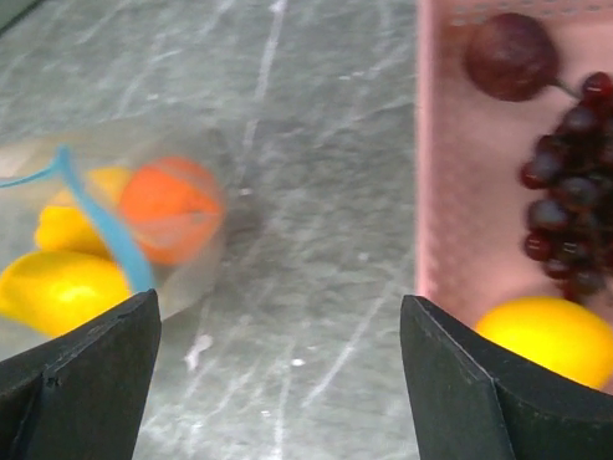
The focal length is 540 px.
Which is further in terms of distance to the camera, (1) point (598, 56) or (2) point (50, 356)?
(1) point (598, 56)

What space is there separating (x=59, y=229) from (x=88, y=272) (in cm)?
5.7

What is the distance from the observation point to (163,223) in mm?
353

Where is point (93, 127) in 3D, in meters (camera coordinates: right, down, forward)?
(-0.194, -0.094, 0.491)

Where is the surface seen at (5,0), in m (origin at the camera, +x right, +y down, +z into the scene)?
(-0.281, -0.214, 0.500)

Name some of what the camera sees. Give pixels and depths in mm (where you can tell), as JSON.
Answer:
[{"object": "dark round fruit", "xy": [510, 55], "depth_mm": 353}, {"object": "basket", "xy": [442, 192]}, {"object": "grapes", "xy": [603, 192], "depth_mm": 316}]

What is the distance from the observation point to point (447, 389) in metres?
0.102

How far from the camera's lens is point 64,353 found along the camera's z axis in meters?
0.097

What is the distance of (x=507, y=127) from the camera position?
39.4 cm

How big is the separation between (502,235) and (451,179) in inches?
2.14

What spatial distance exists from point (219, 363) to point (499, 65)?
0.299 metres

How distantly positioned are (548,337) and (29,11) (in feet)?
1.793

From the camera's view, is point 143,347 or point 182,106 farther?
point 182,106

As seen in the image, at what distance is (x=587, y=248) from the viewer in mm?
334

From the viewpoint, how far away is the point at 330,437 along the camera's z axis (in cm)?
39.6

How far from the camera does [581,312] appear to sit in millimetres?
321

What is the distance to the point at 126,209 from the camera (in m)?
0.365

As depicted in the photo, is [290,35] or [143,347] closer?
[143,347]
